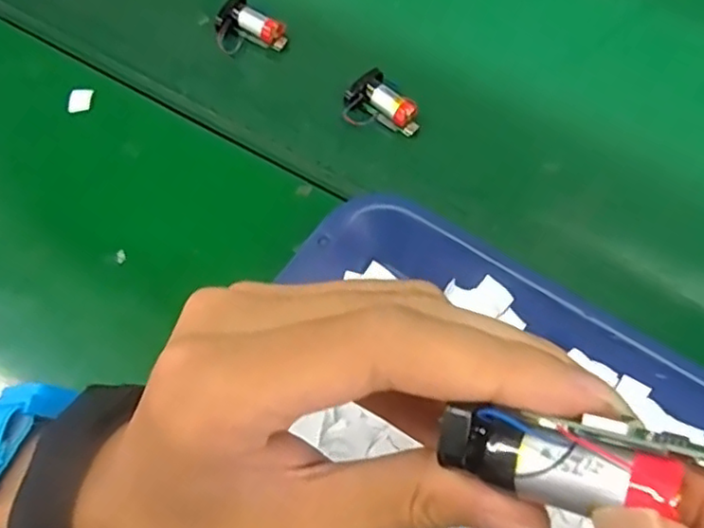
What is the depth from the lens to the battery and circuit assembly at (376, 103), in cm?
43.8
